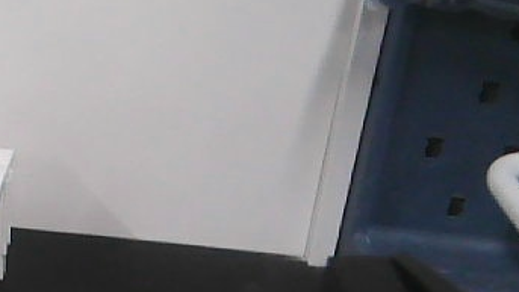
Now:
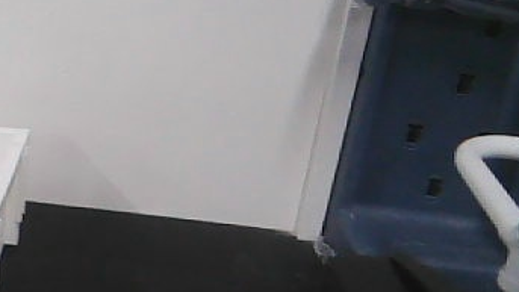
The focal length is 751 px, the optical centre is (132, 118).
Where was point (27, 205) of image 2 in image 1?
[14, 232]
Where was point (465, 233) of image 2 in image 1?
[489, 257]
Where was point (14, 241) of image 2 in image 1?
out of view
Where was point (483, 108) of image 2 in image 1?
[510, 118]
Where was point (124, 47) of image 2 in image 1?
[116, 58]
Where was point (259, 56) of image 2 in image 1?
[264, 66]
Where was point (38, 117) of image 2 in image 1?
[24, 136]
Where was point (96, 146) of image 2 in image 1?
[87, 166]
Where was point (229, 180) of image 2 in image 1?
[233, 201]
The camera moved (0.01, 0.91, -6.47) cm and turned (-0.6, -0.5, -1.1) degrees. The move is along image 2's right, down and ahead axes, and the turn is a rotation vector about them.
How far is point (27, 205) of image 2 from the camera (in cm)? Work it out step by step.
Same point in image 1: (14, 232)
Lens distortion: small
Corrected for the turn = (14, 232) rotated by (0.6, 0.5, 1.1) degrees = (19, 222)
Disparity in y = 222 - 205 = 17 px
Pixels from centre = 222 - 118 = 104 px
Depth = (focal length × move down - pixels from centre × move ahead) / disparity = (751 × 0.91 - 104 × (-6.47)) / 17 = (683.41 - (-672.88)) / 17 = 1356.29 / 17 = 79.8 cm
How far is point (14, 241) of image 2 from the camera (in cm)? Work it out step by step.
Same point in image 1: out of view, so can't triangulate
Estimated depth ≈ 73.4 cm
